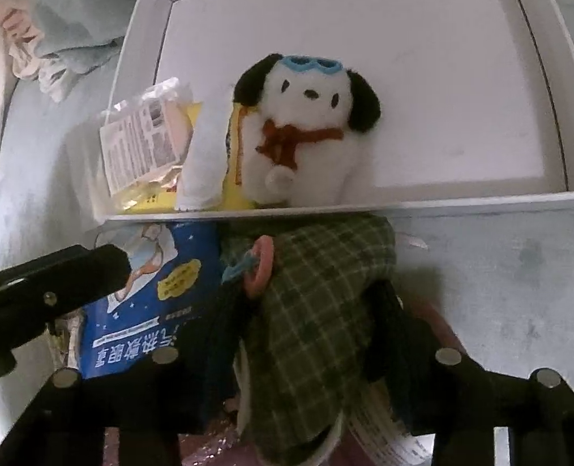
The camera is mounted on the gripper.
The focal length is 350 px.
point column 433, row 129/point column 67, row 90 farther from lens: point column 67, row 90
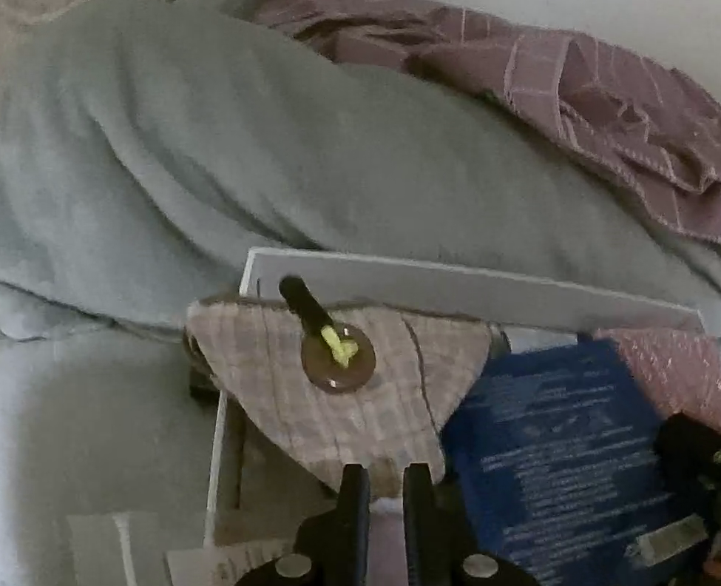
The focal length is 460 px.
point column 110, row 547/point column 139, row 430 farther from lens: point column 139, row 430
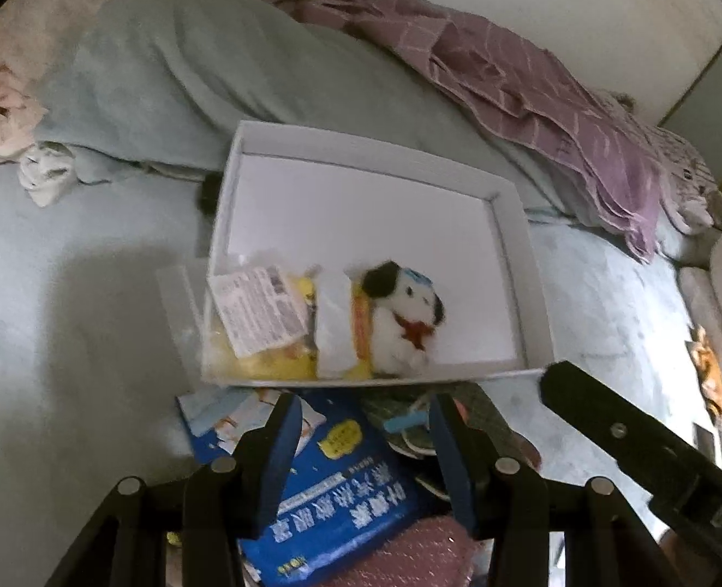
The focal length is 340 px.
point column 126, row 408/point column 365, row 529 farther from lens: point column 126, row 408
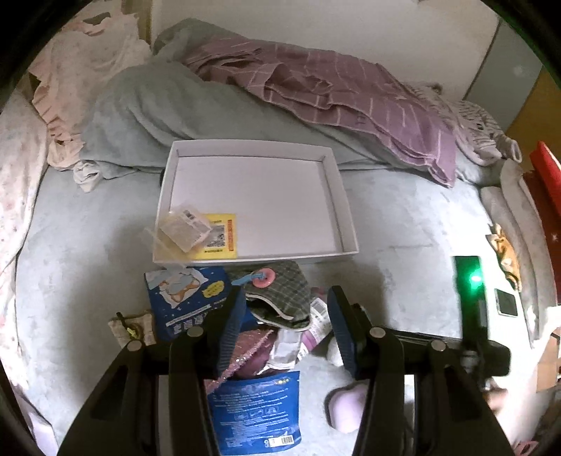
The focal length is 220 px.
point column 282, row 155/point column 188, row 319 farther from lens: point column 282, row 155
